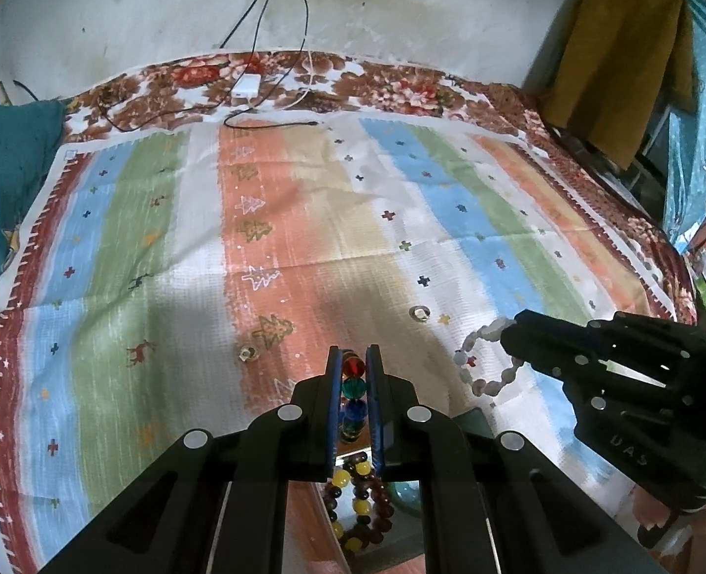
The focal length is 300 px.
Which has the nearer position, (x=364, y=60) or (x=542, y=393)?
(x=542, y=393)

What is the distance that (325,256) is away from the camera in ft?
1.197

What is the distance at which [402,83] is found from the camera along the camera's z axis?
78.0 cm

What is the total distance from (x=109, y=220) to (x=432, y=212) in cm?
49.5

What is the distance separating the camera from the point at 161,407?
0.219 meters

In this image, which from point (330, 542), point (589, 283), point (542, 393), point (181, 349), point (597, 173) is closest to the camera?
point (330, 542)

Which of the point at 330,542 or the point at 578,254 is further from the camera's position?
the point at 578,254

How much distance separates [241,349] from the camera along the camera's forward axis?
0.900 ft

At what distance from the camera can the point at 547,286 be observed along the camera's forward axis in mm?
422

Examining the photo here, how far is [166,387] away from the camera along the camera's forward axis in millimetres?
231

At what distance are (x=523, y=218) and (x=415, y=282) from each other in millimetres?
334

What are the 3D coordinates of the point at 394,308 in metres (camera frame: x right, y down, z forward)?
(0.047, 0.025, 0.340)

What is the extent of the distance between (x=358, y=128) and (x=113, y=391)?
2.090ft

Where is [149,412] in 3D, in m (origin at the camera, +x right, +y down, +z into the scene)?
(-0.184, 0.115, 0.212)

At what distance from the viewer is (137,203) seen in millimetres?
355

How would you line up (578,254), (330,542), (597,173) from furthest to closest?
1. (597,173)
2. (578,254)
3. (330,542)

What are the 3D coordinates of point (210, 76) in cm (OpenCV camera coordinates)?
(-39.4, -57.8, 61.9)

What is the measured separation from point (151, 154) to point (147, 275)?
31.1 centimetres

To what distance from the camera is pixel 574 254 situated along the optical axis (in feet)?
1.651

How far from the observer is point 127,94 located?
0.514 metres

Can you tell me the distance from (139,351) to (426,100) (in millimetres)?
944

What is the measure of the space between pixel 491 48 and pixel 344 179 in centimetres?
102.6

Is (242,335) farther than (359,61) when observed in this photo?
No
